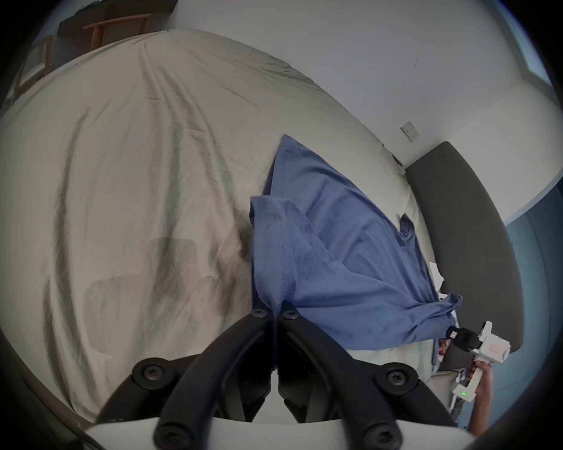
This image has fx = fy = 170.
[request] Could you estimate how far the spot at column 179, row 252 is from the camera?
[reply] Approximately 16.0 cm
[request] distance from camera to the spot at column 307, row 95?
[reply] Approximately 63.2 cm
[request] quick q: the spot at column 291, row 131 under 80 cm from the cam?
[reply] Yes
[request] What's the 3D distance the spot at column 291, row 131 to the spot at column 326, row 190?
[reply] Approximately 18.0 cm
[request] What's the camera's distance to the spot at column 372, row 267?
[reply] Approximately 32.4 cm
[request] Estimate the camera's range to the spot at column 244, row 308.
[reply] Approximately 17.3 cm
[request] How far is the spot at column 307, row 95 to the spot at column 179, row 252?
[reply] Approximately 79.7 cm
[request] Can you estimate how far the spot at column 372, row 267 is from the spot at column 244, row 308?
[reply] Approximately 27.4 cm
